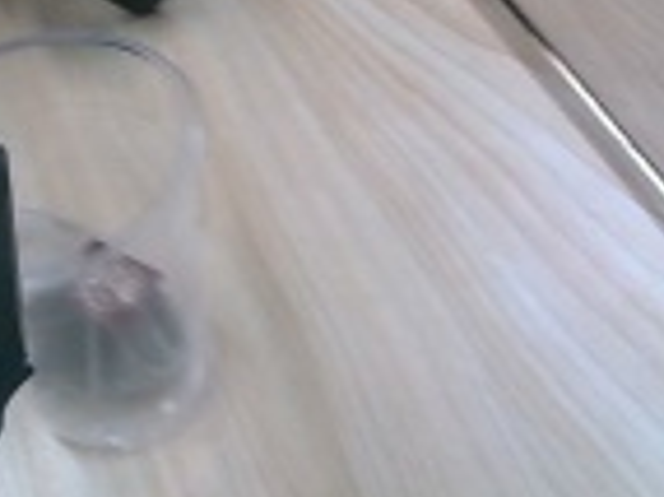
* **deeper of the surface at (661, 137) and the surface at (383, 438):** The surface at (661, 137).
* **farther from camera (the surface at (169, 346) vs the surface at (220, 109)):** The surface at (220, 109).
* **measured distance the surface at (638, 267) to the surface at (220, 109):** 14.2 centimeters.
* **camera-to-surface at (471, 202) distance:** 30.7 centimeters.
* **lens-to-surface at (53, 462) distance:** 26.6 centimeters.
